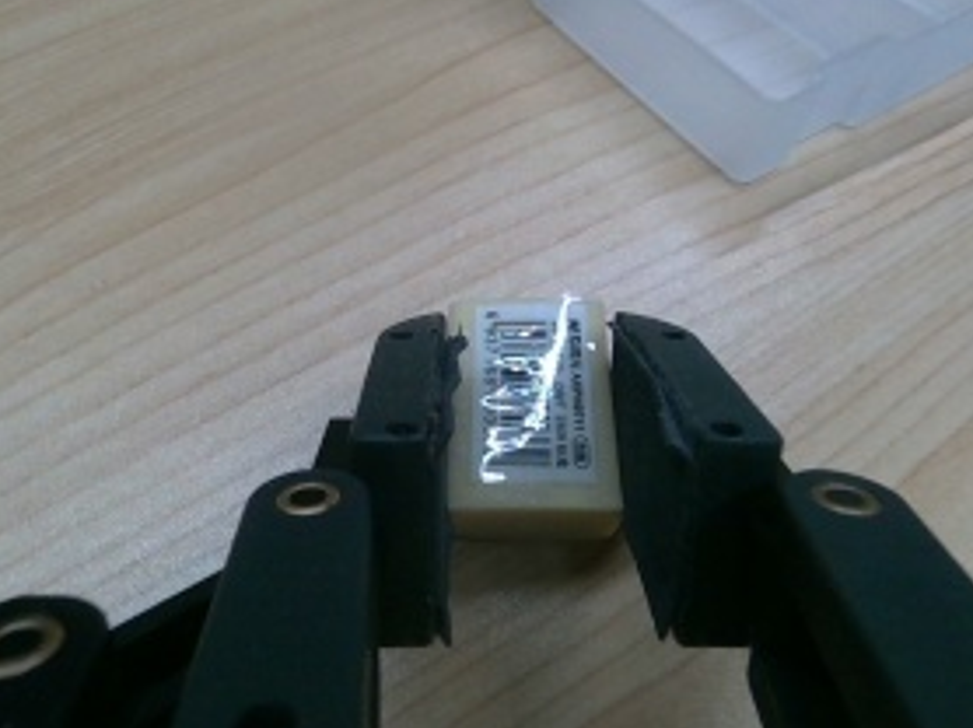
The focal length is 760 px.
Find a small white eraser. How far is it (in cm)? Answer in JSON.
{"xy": [533, 460], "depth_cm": 8.6}
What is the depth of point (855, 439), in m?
0.115
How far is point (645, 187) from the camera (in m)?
0.143
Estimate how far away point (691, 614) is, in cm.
7.5
